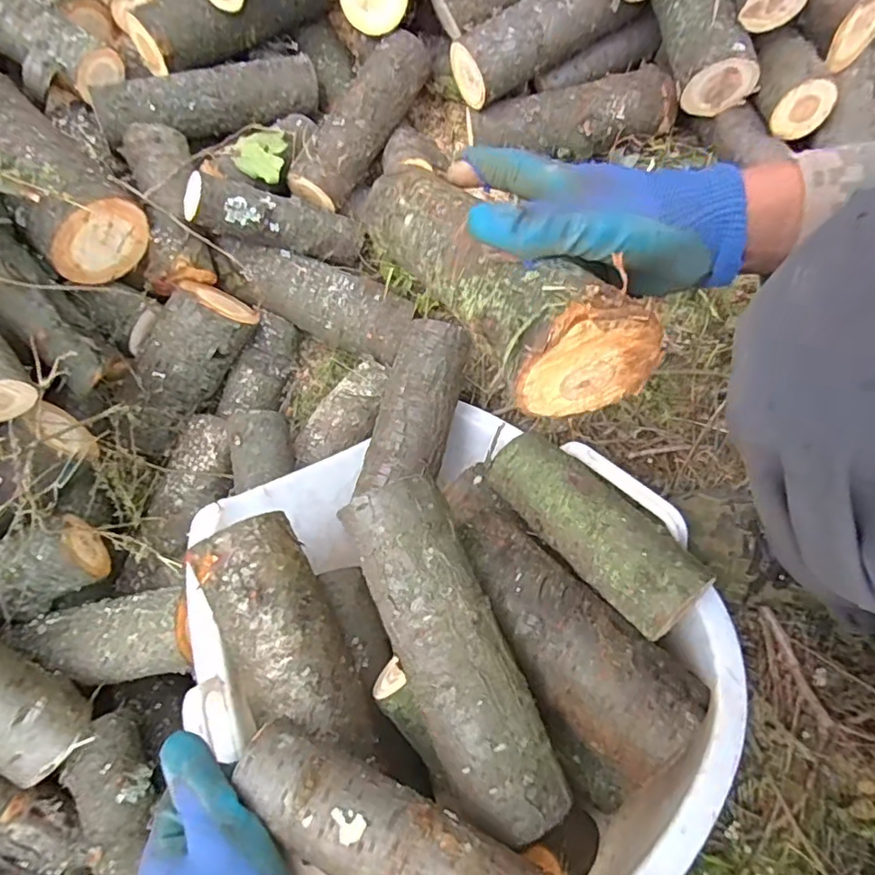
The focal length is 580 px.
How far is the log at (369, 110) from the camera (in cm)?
65.7
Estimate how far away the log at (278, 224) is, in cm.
63.1
